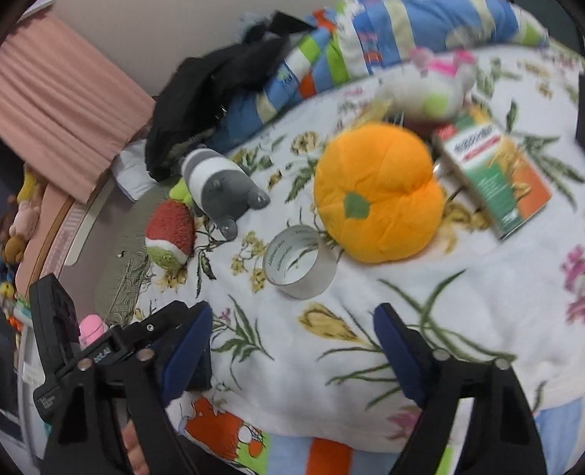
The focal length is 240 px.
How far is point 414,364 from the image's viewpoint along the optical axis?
0.067 meters

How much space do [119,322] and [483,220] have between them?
0.874 metres

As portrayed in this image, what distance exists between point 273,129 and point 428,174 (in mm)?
541

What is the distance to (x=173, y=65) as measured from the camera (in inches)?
39.32

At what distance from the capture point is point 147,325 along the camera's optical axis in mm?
142

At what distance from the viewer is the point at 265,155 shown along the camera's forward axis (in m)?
0.568

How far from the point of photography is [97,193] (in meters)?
0.843

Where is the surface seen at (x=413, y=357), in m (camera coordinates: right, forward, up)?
(0.043, 0.069, -0.043)

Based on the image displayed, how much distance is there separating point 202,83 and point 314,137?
34.1cm

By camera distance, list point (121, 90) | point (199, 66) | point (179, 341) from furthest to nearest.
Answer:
point (121, 90), point (199, 66), point (179, 341)

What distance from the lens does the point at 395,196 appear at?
0.196 metres

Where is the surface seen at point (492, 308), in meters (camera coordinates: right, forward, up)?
(0.184, 0.153, -0.065)

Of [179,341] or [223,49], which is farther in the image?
[223,49]

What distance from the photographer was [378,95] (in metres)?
0.284

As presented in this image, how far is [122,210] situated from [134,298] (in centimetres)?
60.1

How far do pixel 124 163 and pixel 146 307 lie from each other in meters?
0.808

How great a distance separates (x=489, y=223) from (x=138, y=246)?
0.931 meters

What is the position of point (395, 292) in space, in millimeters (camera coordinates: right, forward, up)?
(106, 224, -57)

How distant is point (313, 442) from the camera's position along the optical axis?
0.184 metres

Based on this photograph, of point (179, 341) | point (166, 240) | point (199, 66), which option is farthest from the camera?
point (199, 66)

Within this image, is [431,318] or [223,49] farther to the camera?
[223,49]

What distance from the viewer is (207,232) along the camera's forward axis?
20.89 inches
